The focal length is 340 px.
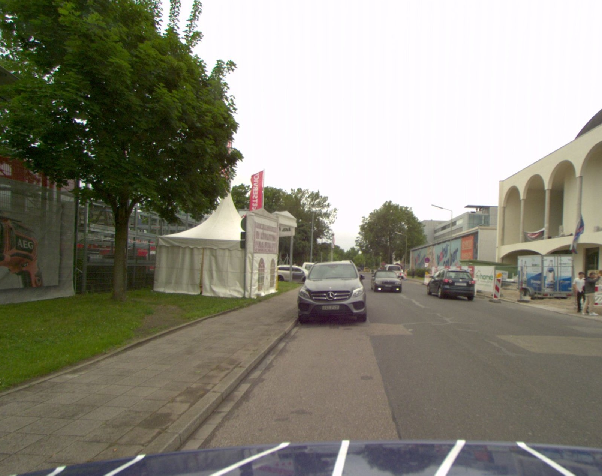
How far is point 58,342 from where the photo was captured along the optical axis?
6554 millimetres

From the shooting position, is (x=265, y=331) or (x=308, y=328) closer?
(x=265, y=331)

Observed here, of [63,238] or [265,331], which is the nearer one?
[265,331]

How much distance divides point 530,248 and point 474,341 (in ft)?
92.8

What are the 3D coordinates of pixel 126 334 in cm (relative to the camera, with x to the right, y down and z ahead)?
(-347, 198, 731)

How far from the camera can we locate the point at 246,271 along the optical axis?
45.8 feet

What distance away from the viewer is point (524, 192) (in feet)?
102

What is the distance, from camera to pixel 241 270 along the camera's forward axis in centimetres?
1411

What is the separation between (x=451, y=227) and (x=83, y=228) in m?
33.6

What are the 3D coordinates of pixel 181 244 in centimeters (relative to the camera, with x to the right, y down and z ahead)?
(-471, 33, 1467)

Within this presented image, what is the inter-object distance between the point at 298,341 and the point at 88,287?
880 cm

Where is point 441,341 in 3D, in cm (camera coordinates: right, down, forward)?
(312, 229, 700)

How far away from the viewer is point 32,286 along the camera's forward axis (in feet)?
34.9

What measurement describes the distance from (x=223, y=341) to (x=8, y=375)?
330cm

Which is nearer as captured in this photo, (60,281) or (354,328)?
(354,328)

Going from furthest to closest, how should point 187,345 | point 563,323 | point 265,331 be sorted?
1. point 563,323
2. point 265,331
3. point 187,345

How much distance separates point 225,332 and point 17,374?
387 centimetres

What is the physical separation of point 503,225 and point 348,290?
1337 inches

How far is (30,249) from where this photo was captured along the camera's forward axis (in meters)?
10.6

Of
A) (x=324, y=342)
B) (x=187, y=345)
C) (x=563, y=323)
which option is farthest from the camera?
(x=563, y=323)

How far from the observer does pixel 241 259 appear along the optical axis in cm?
1421

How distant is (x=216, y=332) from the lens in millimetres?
8296

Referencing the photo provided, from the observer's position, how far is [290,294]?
18551mm
